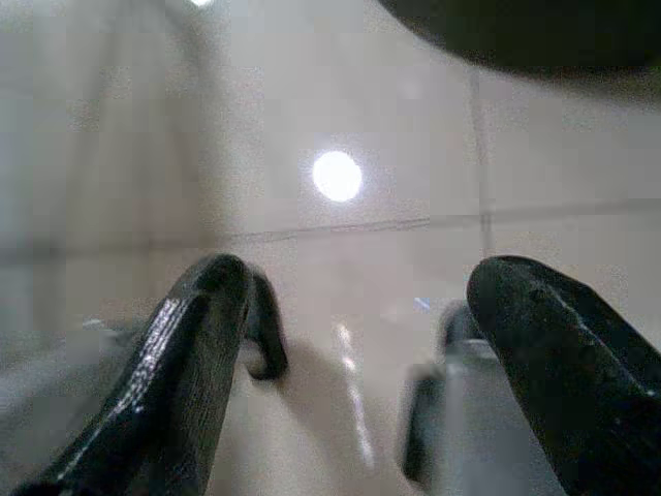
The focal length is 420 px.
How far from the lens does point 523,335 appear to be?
0.267 feet

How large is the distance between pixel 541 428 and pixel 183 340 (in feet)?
0.209

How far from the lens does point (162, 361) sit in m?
0.062

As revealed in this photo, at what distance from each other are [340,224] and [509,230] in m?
0.235

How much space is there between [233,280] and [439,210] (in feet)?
1.752

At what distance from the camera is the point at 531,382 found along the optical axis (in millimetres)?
78

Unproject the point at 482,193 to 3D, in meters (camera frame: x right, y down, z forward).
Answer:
(0.211, -0.068, 0.583)

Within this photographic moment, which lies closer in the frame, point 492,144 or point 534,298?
point 534,298

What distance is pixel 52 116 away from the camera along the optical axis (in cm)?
82.1

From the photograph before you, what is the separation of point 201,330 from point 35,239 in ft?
3.081

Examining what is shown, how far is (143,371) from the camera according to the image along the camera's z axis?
6.1 cm

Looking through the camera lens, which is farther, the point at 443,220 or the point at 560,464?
the point at 443,220

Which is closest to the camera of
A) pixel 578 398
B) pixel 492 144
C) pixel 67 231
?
pixel 578 398

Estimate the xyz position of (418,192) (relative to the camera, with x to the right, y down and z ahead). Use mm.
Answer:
(125, -71, 598)

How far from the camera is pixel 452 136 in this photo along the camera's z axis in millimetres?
591

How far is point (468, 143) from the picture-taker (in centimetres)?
58.8

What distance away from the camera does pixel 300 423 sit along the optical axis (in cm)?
59.5

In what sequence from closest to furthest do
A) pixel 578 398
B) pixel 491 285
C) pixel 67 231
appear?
pixel 578 398, pixel 491 285, pixel 67 231

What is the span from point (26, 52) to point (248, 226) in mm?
619

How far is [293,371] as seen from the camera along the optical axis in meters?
0.605

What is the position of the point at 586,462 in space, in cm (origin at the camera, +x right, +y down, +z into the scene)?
(3.9, 3.4, 6.4)
